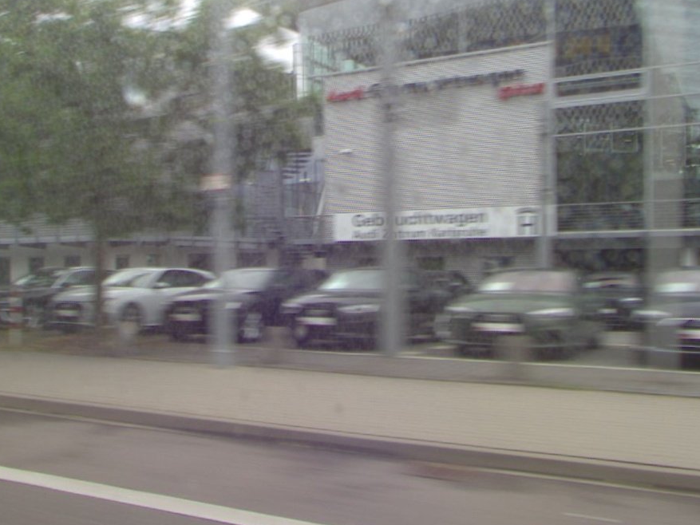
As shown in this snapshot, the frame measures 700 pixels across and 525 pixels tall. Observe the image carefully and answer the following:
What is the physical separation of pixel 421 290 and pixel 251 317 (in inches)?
129

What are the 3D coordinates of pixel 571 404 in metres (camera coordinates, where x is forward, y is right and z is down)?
(7.71, 2.09, 1.30)

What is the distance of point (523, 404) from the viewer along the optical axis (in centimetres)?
783

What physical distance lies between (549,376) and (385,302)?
9.92 feet

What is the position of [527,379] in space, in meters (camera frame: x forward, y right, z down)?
(9.01, 1.97, 1.25)

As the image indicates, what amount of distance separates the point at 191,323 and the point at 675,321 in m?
7.86

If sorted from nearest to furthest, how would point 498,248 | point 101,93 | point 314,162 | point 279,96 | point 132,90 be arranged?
point 132,90
point 101,93
point 279,96
point 498,248
point 314,162

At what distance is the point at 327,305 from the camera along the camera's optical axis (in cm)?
1278

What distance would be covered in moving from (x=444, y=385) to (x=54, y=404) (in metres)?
4.25

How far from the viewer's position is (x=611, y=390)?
8393 millimetres

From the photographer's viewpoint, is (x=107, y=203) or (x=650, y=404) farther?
(x=107, y=203)

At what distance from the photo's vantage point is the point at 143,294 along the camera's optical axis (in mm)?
15818

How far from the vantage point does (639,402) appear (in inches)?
309

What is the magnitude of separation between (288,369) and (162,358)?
87.9 inches

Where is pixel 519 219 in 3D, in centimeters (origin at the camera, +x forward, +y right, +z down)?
(2696, 560, -139)

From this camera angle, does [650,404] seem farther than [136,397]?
No

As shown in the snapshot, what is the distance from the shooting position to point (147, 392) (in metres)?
8.52

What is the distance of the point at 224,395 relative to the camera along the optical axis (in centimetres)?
841

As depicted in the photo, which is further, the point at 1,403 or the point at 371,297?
the point at 371,297

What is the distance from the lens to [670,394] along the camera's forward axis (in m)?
8.21

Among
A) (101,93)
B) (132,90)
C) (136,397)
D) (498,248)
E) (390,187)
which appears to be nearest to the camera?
(136,397)

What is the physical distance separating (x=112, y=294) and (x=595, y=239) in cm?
1755

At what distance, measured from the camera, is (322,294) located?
1343 centimetres
